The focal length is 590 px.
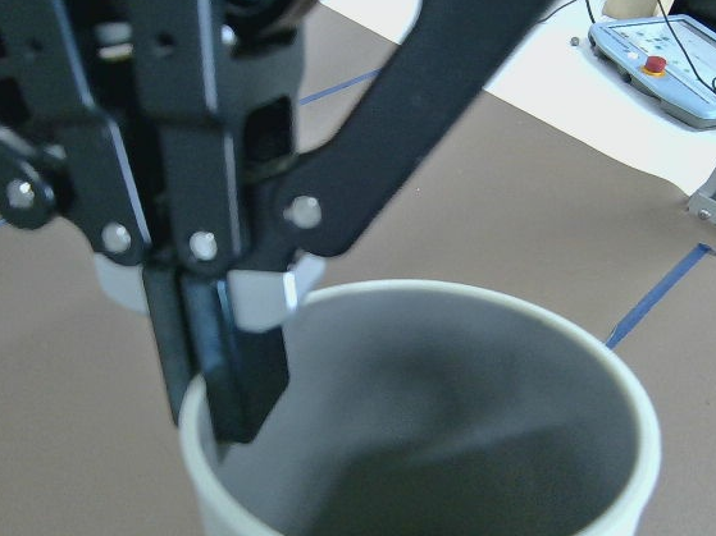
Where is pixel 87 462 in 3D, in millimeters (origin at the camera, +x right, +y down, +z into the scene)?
(-162, 117, 351)

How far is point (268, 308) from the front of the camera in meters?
0.113

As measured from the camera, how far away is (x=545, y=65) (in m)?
0.969

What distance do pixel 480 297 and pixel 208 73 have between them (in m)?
0.081

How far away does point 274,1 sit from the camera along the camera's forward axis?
0.299 ft

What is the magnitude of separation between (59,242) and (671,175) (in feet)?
2.385

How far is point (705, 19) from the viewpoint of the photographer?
1171 millimetres

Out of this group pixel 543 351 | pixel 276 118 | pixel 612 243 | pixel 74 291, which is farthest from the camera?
pixel 612 243

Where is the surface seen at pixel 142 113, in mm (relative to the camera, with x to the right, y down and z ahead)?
(-36, -26, 97)

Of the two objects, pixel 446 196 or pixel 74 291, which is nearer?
pixel 74 291

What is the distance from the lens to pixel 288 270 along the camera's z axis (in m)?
0.108

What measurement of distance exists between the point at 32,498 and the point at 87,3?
330 mm

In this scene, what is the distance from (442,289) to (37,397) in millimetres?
336

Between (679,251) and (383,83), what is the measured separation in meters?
0.519

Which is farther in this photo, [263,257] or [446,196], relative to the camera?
[446,196]

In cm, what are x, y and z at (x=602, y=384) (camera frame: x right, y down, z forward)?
(5.0, 2.4, 12.2)

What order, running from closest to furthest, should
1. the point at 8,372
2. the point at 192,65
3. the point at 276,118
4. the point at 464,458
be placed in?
the point at 192,65 → the point at 276,118 → the point at 464,458 → the point at 8,372

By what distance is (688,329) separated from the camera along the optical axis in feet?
1.525

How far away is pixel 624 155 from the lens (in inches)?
31.76

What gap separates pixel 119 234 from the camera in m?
0.110

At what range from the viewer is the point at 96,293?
1.448 ft

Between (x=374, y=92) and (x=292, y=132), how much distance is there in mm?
30
